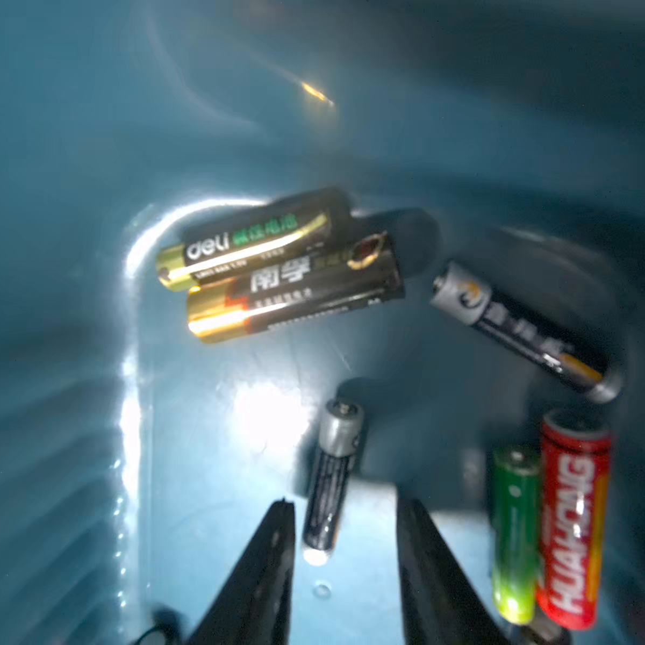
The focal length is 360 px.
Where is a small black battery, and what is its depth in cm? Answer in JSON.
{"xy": [333, 474], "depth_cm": 9.5}
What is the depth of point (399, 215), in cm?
8.2
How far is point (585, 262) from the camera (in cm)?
7.9
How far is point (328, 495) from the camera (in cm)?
9.7
